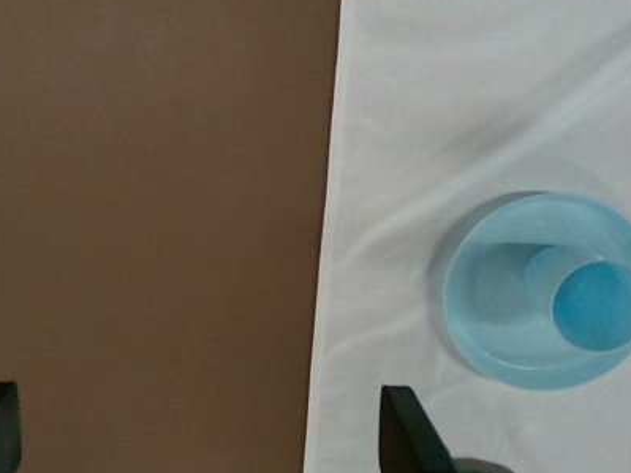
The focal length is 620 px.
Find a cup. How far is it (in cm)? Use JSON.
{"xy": [600, 306], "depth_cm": 50.7}
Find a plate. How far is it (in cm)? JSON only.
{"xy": [486, 317], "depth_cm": 56.3}
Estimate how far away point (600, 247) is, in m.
0.544
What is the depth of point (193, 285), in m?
0.587
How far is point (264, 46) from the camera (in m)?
0.544
